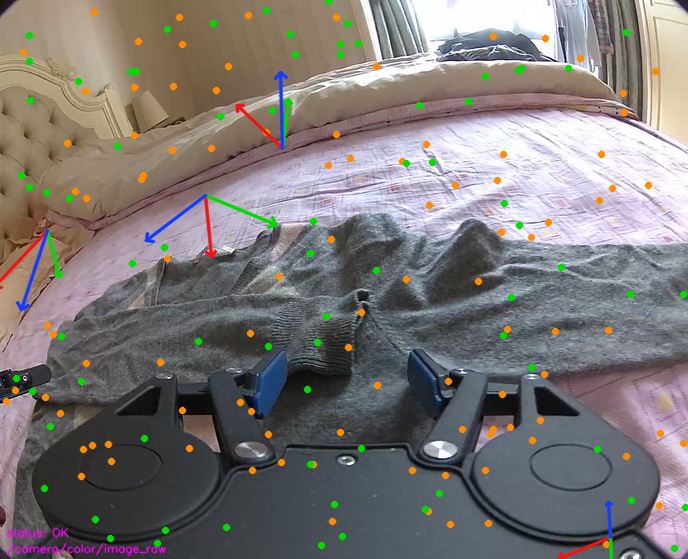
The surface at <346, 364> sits 174 mm from the camera.
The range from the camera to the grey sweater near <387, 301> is 209 mm.
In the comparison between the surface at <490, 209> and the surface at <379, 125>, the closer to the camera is the surface at <490, 209>.
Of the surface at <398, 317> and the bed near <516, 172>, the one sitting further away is the bed near <516, 172>.
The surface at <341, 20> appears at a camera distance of 1487 mm.
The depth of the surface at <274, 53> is 1728 mm.
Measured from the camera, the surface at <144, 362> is 227 mm away.
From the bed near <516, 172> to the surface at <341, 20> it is 1904 mm.
